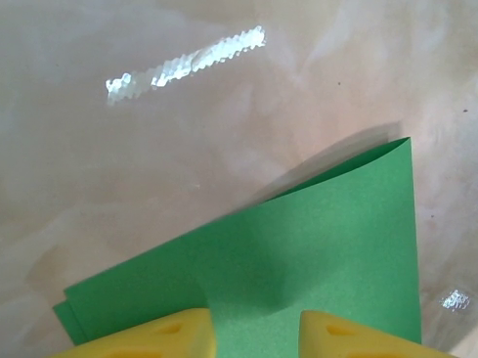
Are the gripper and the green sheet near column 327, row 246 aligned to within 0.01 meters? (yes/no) no
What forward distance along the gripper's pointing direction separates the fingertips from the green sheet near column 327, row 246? The green sheet near column 327, row 246 is 0.018 meters ahead.
